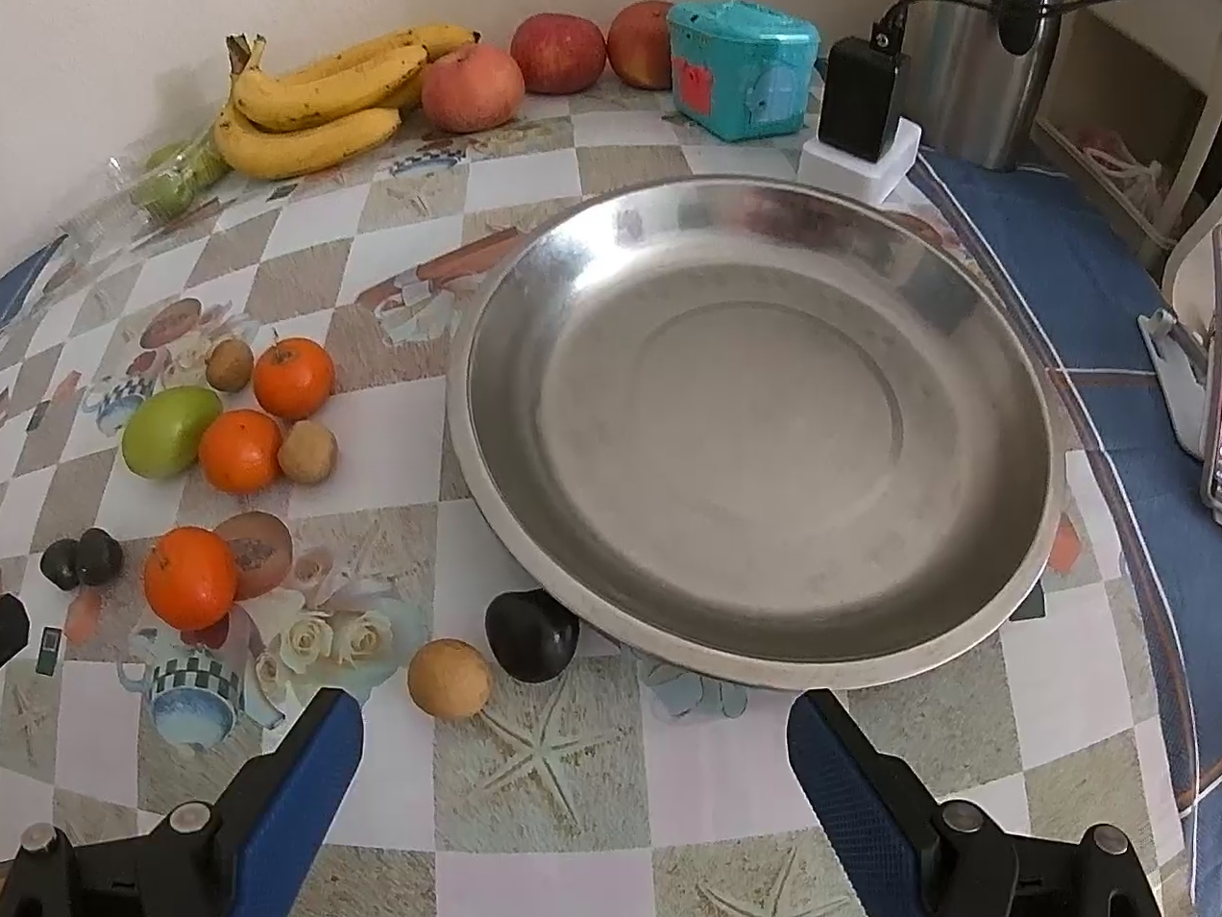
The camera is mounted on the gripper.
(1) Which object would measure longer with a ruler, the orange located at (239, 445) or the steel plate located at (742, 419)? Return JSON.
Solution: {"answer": "steel plate"}
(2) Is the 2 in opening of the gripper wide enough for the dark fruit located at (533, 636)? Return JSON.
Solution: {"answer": true}
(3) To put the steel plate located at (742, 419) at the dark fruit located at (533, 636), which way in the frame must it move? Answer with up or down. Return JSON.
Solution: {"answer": "down"}
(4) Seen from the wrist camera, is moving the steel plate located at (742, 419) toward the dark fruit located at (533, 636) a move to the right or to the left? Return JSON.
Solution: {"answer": "left"}
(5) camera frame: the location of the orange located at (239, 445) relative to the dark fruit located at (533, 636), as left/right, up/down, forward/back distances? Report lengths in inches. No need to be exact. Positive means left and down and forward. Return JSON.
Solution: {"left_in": 5, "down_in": -3, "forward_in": 1}
